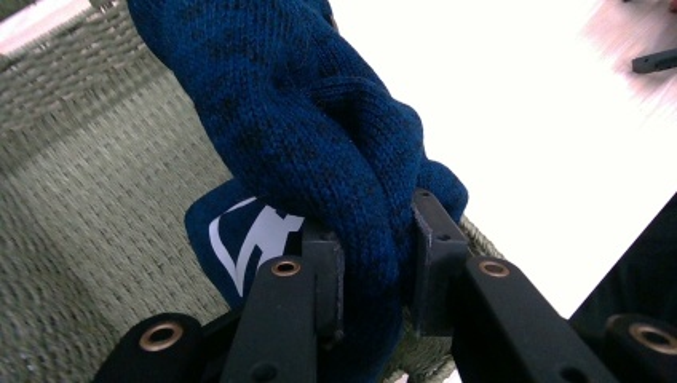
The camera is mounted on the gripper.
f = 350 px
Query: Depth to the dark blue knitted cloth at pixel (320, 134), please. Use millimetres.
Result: 84mm
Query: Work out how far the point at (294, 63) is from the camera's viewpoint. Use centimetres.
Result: 9.2cm
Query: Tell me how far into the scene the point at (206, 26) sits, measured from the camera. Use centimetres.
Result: 8.8cm
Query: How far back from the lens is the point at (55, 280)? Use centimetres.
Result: 27.7cm
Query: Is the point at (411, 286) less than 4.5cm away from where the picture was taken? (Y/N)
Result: N
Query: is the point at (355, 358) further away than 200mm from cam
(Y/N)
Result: N
